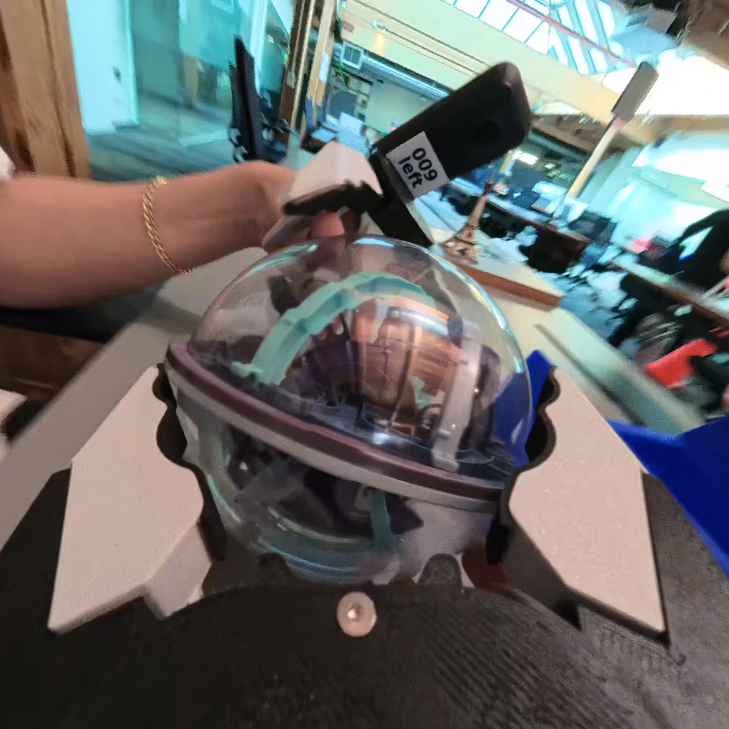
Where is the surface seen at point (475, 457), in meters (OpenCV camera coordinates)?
(0.034, 0.028, 0.103)

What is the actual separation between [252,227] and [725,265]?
2.174 metres

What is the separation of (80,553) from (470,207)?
471.7 centimetres

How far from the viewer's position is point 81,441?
0.614 feet

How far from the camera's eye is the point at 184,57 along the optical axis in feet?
14.043

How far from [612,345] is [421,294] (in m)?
2.695

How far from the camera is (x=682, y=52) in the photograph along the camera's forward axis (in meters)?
4.495

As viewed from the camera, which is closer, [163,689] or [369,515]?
[163,689]

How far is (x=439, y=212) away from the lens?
1.829 m

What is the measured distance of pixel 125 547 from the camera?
5.9cm

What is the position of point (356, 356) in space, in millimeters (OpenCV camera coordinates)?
(-2, -2, 103)

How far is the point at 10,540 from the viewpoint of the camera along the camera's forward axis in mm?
60

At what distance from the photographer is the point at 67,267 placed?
0.238m

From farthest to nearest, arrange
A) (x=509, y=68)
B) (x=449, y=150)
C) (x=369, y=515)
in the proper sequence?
(x=449, y=150)
(x=509, y=68)
(x=369, y=515)

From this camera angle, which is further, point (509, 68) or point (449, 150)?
point (449, 150)

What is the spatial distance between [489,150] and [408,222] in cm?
6.6

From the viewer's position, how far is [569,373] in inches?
20.38
